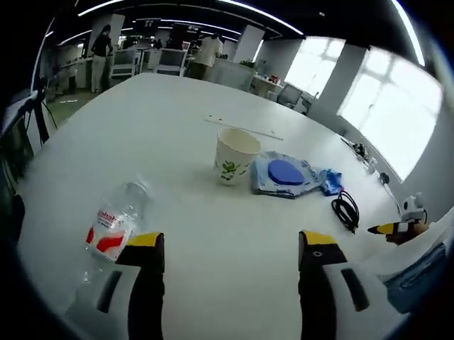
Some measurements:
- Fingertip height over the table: 3 inches.
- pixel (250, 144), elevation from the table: 3 inches.
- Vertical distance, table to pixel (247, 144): 3 inches.
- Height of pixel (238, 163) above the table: 2 inches.
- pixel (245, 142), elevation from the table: 3 inches.
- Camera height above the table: 8 inches.
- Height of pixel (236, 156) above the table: 3 inches.
